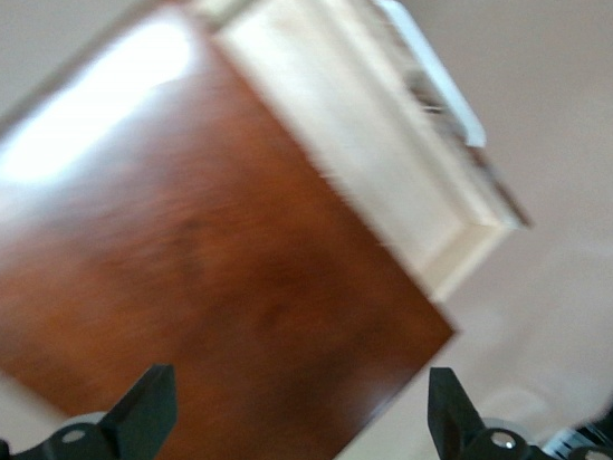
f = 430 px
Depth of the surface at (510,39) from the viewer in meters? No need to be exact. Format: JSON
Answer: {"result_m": 0.58}
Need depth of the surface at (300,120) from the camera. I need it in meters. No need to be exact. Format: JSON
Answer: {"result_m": 0.52}
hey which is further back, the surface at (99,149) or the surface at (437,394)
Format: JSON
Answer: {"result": "surface at (99,149)"}
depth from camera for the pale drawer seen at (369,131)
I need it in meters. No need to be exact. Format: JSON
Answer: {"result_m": 0.55}
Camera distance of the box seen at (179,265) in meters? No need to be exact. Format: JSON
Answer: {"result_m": 0.30}
